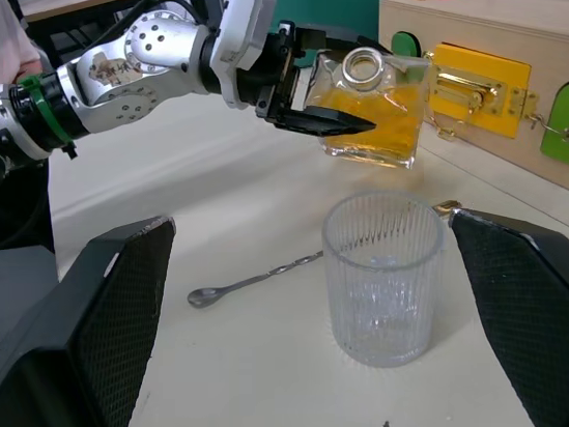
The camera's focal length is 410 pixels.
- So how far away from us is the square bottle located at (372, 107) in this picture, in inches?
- 12.2in
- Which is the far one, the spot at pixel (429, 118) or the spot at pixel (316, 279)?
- the spot at pixel (429, 118)
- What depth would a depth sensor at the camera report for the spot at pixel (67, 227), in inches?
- 16.2in
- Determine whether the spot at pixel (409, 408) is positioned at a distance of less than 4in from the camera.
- no
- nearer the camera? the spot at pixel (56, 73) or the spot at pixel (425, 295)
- the spot at pixel (425, 295)
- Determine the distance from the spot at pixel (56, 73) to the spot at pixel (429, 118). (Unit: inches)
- 15.1in
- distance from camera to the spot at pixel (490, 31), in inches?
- 14.5in
